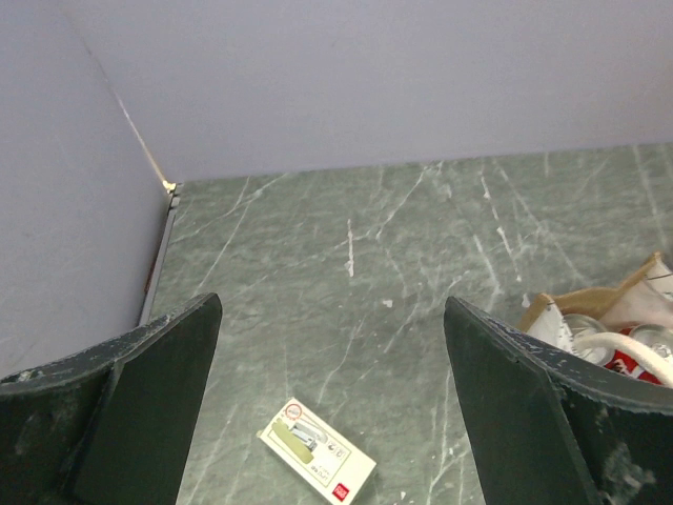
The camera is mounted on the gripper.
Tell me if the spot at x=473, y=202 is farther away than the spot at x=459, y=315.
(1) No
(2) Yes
2
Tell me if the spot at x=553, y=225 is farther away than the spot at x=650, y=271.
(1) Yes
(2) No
1
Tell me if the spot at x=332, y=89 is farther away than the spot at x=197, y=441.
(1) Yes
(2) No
1
